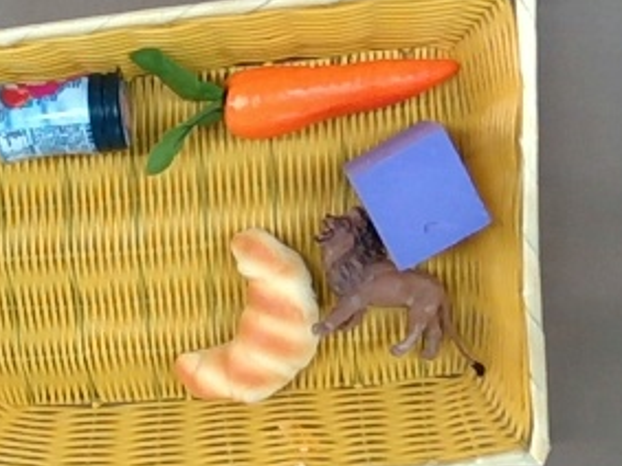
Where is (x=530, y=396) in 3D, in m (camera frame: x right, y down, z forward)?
(0.126, 0.094, 0.509)

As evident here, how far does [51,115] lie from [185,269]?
0.135 metres

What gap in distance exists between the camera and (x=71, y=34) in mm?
461

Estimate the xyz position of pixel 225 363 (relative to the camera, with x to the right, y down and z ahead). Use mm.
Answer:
(-56, 83, 545)

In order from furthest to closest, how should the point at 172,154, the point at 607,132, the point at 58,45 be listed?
the point at 607,132, the point at 172,154, the point at 58,45

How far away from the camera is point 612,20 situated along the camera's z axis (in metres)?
0.532

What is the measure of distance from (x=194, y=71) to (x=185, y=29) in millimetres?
55

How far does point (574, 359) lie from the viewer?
0.577 meters

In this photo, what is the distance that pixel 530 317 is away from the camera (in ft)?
1.621

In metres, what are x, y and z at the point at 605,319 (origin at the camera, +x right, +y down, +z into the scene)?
(0.190, 0.056, 0.572)

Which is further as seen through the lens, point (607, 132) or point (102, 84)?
point (607, 132)

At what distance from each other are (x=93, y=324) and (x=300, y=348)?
14.2 cm

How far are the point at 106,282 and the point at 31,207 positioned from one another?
0.227ft

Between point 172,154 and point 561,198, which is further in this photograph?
point 561,198

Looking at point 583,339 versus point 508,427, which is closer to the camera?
point 508,427

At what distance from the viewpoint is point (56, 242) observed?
54.9 cm

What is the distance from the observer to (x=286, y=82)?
49.7cm

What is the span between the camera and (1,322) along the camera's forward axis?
561 mm

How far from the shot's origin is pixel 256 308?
1.758 ft

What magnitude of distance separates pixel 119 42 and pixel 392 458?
296mm

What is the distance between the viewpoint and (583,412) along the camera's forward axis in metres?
0.585

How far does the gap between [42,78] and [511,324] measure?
1.040 ft

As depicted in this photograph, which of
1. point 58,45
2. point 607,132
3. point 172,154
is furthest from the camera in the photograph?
point 607,132
